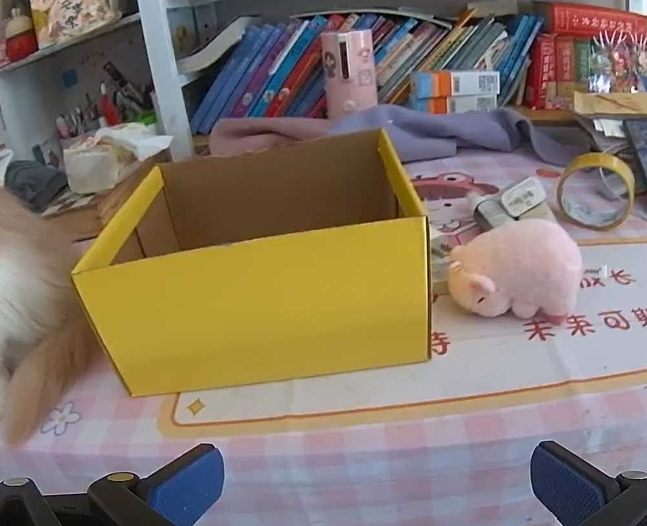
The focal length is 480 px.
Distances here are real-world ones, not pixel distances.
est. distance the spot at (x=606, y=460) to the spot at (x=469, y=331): 15.0 centimeters
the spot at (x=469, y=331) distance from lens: 36.9 centimeters
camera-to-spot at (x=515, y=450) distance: 27.8 centimeters
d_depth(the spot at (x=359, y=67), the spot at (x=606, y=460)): 45.1 centimeters
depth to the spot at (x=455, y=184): 62.8 centimeters
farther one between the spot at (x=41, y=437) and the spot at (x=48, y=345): the spot at (x=48, y=345)
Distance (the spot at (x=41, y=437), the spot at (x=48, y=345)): 8.7 centimeters
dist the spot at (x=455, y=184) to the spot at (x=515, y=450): 42.3 centimeters
